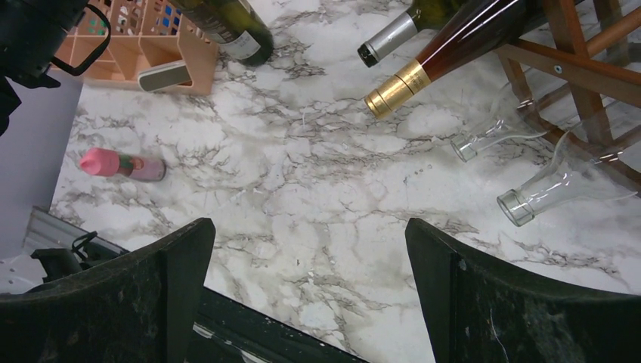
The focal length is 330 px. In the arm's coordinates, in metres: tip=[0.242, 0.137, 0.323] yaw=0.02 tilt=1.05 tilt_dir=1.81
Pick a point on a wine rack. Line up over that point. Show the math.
Wine rack: at (595, 79)
Spot straight below the gripper: (400, 228)
Gap right in the image ≈ 0.161 m
Gap up in the image ≈ 0.101 m
Image right, in the arm's axes = (cos(yaw), sin(yaw)) = (cos(0.02), sin(0.02)) = (1.000, 0.020)
Image up, in the arm's axes = (-sin(yaw), cos(yaw)) = (-0.020, 1.000)
Move = gap right · image right + gap up · image up = 0.161 · (1.000, 0.020) + 0.101 · (-0.020, 1.000) = (0.159, 0.104) m
New position = tip + move = (0.242, 0.137) + (0.159, 0.104) = (0.401, 0.241) m
Length of the move = √(0.159² + 0.104²) = 0.190 m
Lined up before moving (within 0.02 m)? 0.190 ≥ 0.02, so no
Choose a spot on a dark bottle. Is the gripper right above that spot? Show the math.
Dark bottle: at (490, 22)
Spot straight below the gripper: (400, 228)
Gap right in the image ≈ 0.103 m
Gap up in the image ≈ 0.173 m
Image right, in the arm's axes = (cos(yaw), sin(yaw)) = (cos(0.02), sin(0.02)) = (1.000, 0.020)
Image up, in the arm's axes = (-sin(yaw), cos(yaw)) = (-0.020, 1.000)
Move = gap right · image right + gap up · image up = 0.103 · (1.000, 0.020) + 0.173 · (-0.020, 1.000) = (0.100, 0.175) m
New position = tip + move = (0.242, 0.137) + (0.100, 0.175) = (0.342, 0.312) m
Length of the move = √(0.100² + 0.175²) = 0.202 m
Lined up (within 0.02 m)? 0.202 ≥ 0.02, so no
